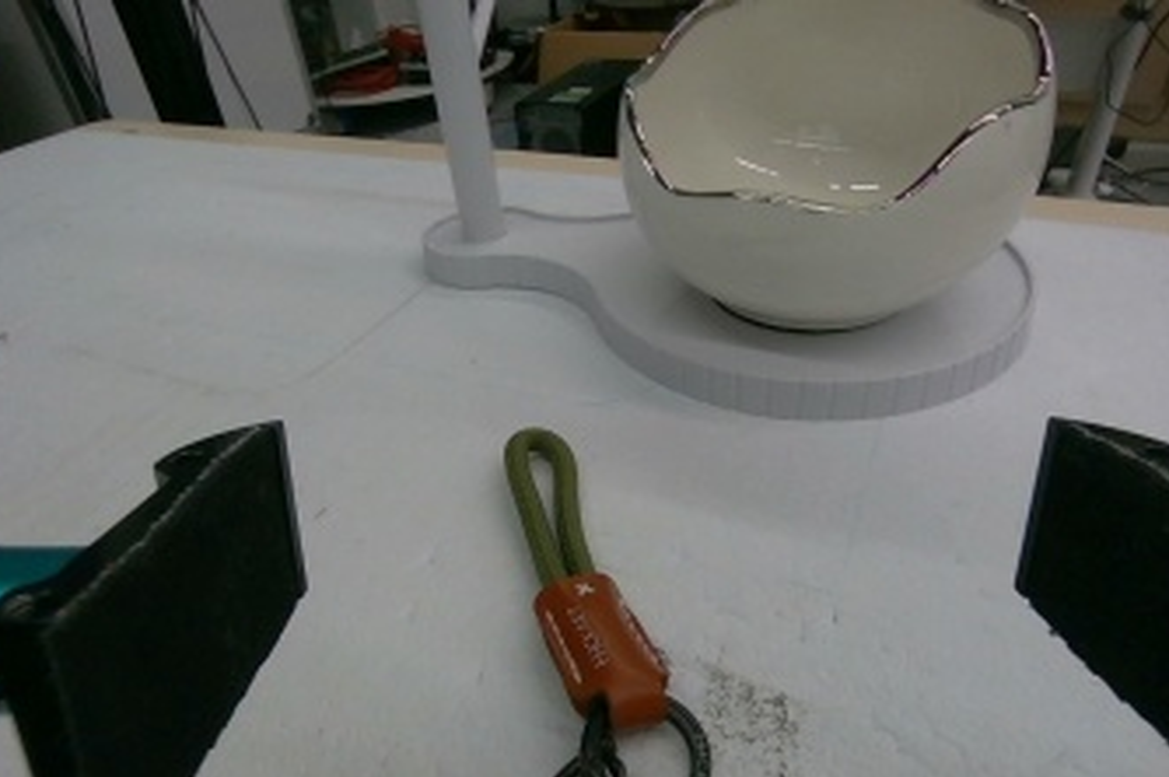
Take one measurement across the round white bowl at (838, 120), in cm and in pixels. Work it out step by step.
True size ≈ 12.5 cm
Opposite edges: (624, 164), (1044, 164)
Apparent size = 1044 − 624 = 420 px
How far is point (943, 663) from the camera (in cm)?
17.3
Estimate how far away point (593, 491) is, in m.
0.23
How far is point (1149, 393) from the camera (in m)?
0.24
